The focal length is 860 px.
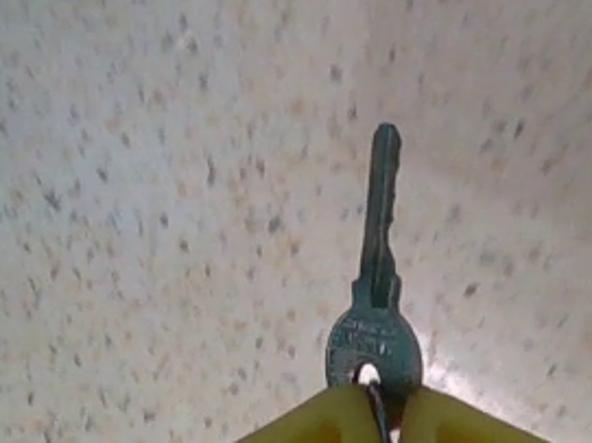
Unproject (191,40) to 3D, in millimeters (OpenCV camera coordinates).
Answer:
(-24, -42, 199)

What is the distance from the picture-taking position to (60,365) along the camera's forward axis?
224mm

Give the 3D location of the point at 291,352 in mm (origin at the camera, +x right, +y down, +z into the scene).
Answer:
(-1, 27, 186)

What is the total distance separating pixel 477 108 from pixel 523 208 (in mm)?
21

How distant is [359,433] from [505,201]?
8.5 cm

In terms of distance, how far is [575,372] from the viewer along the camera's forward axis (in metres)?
0.152

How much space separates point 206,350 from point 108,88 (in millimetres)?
69

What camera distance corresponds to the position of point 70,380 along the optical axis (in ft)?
0.728

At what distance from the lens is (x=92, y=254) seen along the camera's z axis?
0.713ft

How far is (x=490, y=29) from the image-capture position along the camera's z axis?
0.520 ft

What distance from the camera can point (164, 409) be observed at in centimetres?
20.5

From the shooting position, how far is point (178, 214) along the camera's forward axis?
0.202 m

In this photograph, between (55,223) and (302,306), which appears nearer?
(302,306)

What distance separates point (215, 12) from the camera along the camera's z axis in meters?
0.195

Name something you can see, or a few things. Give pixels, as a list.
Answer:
- small dark key [379, 247]

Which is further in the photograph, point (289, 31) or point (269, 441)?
point (289, 31)

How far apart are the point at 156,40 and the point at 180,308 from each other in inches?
2.50

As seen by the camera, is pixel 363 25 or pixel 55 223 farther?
pixel 55 223
